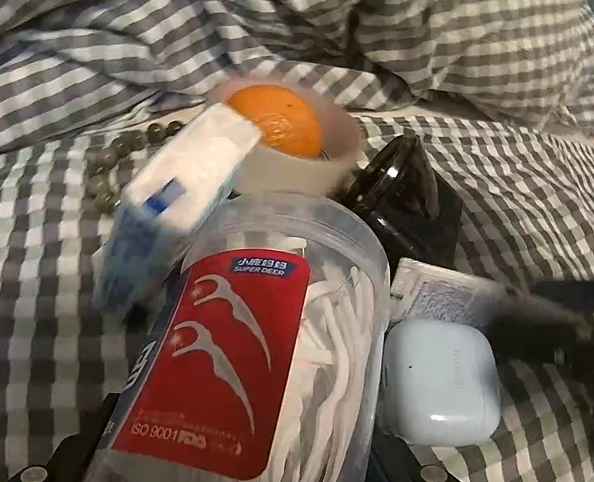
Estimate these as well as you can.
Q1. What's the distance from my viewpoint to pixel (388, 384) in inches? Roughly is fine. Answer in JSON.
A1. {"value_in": 5}

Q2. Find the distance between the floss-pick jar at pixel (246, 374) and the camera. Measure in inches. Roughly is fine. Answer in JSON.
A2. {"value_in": 3}

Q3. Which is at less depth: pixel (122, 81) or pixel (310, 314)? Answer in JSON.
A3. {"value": "pixel (310, 314)"}

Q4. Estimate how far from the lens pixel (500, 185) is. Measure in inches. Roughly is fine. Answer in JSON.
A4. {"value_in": 10}

